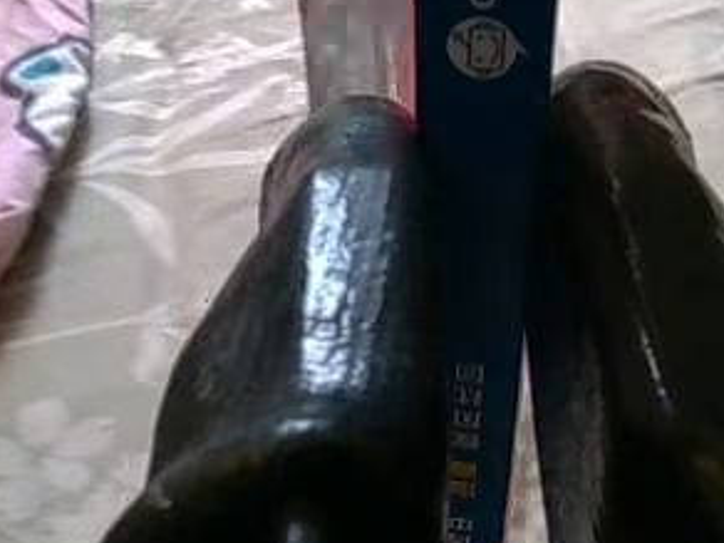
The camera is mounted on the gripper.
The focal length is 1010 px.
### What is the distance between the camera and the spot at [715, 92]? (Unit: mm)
613 millimeters.

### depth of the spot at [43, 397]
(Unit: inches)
Close to 21.7 inches.

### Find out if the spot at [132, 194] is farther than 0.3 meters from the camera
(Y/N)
Y.

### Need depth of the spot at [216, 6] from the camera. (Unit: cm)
I'd estimate 79.5 centimeters.

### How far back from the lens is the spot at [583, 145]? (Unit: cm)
Around 7.7 centimeters.

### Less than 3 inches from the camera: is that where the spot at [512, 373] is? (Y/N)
N.

